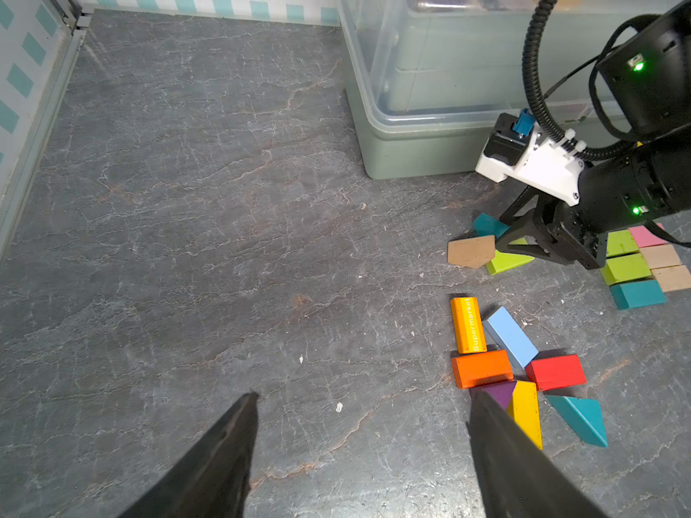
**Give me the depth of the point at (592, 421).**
11.1in

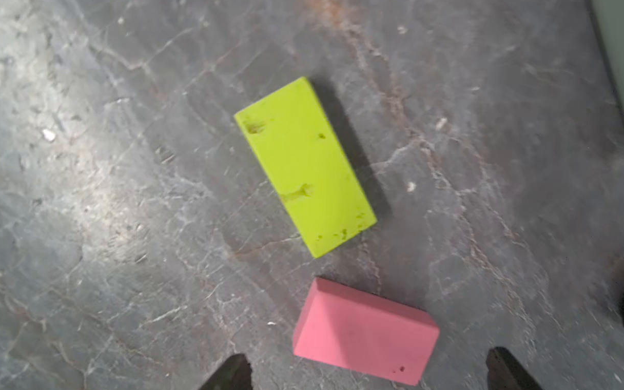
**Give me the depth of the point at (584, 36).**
5.6in

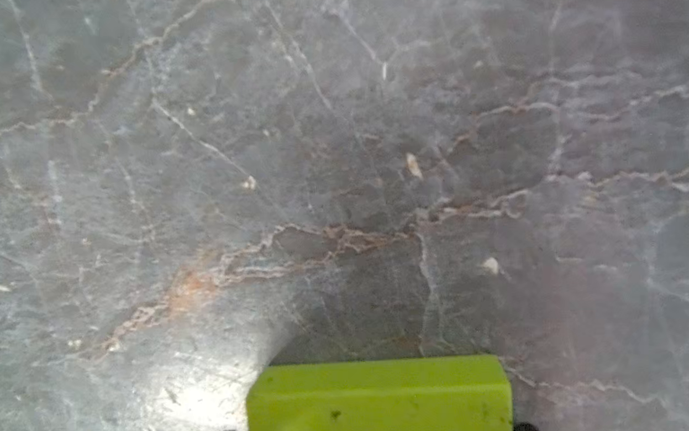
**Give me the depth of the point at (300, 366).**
3.8in

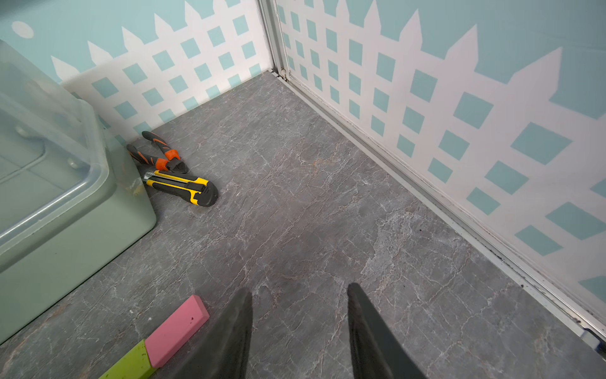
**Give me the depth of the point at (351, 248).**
10.1in

